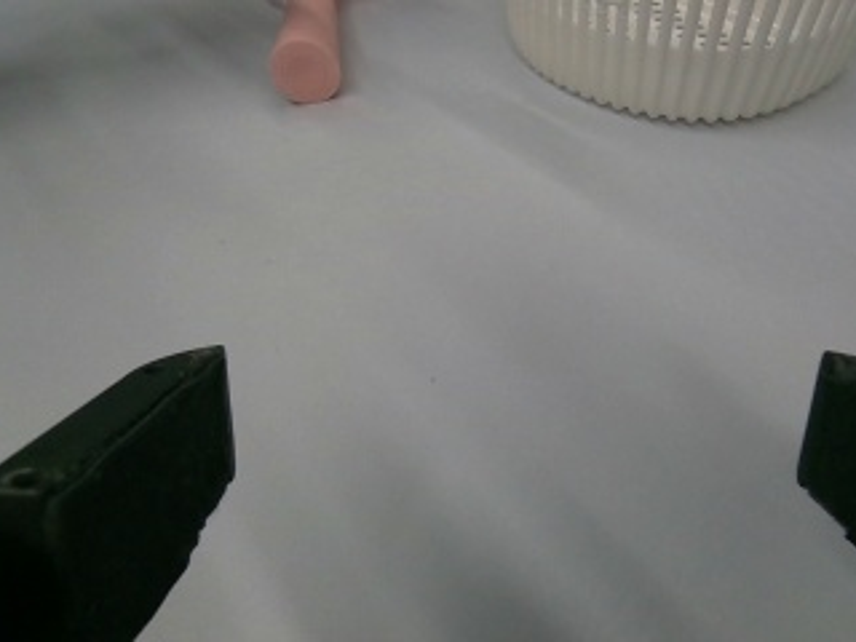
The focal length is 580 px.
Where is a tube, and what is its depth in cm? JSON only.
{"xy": [306, 52], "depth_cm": 24.8}
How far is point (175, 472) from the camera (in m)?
0.074
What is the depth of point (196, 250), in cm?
21.5
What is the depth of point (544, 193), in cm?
21.1
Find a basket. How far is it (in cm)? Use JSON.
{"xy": [694, 46], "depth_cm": 19.8}
